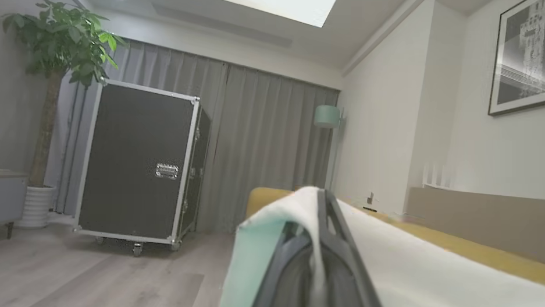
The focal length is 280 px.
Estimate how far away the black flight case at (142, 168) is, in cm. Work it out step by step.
True span ≈ 118.2 cm
Endpoints: (129, 241), (158, 90)
Span in pixels = √((158 − 129)² + (241 − 90)²) = 154 px
Distance = focal length × true span / span in pixels = 280 × 118.2 / 154 = 214.9 cm
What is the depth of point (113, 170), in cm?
210.9
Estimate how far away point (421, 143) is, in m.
1.864
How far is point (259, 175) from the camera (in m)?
3.493
